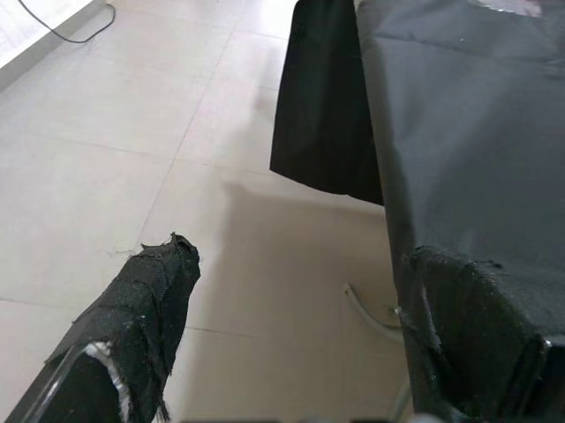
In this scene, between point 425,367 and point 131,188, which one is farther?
point 131,188

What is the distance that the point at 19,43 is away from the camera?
48.13 inches

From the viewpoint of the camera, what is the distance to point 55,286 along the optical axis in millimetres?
786

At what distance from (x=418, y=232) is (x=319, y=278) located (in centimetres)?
75.7

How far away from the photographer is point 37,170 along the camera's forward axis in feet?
3.162

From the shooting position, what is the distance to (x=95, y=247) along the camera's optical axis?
85.4 cm

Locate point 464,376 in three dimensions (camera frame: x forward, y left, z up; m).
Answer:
(0.075, -0.037, -0.034)

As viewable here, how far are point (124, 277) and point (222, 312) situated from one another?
2.573 ft

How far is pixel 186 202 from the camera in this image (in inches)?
38.72

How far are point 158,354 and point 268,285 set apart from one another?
0.816 meters

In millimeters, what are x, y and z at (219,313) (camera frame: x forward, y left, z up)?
(820, 151, -229)

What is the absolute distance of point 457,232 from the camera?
0.175m

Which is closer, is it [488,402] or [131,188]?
[488,402]

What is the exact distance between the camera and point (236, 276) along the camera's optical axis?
87.4 centimetres

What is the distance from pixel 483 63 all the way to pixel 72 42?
5.253 ft

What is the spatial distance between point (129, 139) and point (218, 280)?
1.830 feet

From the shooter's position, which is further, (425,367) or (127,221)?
(127,221)

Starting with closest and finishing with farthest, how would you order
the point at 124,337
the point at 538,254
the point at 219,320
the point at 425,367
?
1. the point at 124,337
2. the point at 425,367
3. the point at 538,254
4. the point at 219,320

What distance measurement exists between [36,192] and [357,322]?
2.871 feet

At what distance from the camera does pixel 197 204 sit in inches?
38.70

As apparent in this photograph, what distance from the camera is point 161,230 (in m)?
0.912

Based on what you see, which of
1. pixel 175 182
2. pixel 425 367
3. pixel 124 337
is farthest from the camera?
pixel 175 182

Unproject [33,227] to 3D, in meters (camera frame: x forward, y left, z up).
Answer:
(0.858, 0.603, -0.035)
